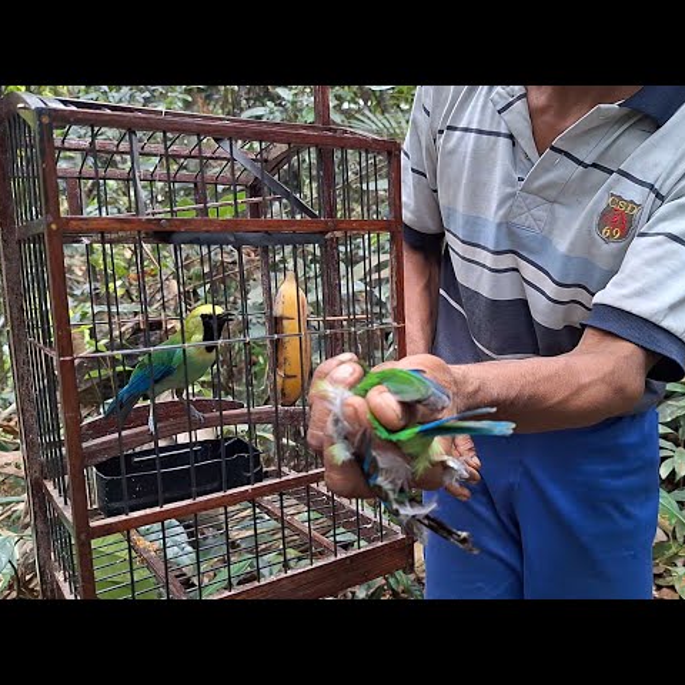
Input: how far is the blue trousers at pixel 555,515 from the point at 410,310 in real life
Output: 0.40 meters.
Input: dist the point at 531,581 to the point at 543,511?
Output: 0.11 meters.
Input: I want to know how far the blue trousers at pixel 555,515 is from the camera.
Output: 1.30 meters.
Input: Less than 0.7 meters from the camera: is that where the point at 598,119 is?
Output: No.
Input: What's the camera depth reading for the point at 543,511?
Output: 1.30 meters.
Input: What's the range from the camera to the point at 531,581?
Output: 1.33 meters.
